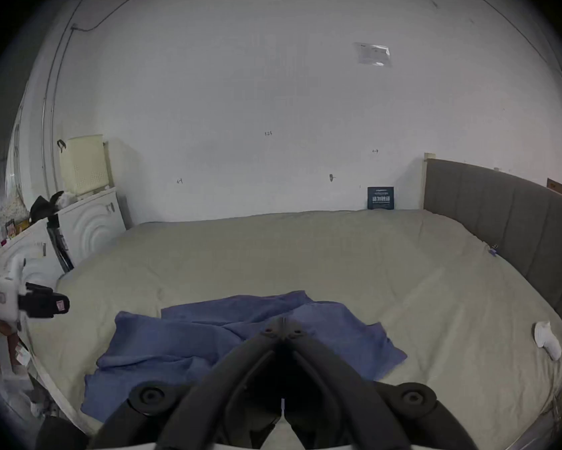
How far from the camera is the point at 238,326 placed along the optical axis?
30.4cm

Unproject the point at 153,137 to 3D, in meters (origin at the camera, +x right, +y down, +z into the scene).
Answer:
(-0.904, -0.632, 1.064)

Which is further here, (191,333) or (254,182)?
(254,182)

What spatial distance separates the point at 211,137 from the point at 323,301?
1090mm

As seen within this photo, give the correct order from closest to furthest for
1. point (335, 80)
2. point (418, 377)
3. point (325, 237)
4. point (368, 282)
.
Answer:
point (418, 377), point (368, 282), point (325, 237), point (335, 80)

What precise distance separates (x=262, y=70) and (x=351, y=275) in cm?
114.7

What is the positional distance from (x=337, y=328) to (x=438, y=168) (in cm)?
101.0

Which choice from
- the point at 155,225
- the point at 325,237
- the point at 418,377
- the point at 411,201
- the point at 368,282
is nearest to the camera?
the point at 418,377

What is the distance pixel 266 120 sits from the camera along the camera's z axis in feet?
3.21

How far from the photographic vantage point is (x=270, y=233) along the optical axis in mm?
813

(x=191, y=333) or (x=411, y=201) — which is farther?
(x=411, y=201)

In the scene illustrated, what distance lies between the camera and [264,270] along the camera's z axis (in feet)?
1.77

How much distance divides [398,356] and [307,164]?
0.99 m

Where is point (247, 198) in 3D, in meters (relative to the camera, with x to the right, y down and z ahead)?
(-0.207, -0.161, 1.151)

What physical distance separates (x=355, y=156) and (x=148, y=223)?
1.48 meters

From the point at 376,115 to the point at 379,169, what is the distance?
328 mm

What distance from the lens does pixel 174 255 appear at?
676 millimetres

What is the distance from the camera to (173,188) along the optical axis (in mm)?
1182

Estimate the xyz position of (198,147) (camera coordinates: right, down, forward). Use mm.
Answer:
(-516, -490, 1070)

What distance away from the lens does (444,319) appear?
0.27 m

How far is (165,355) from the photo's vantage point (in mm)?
241

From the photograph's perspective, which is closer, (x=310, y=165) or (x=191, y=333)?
(x=191, y=333)

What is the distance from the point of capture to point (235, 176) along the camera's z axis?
43.76 inches
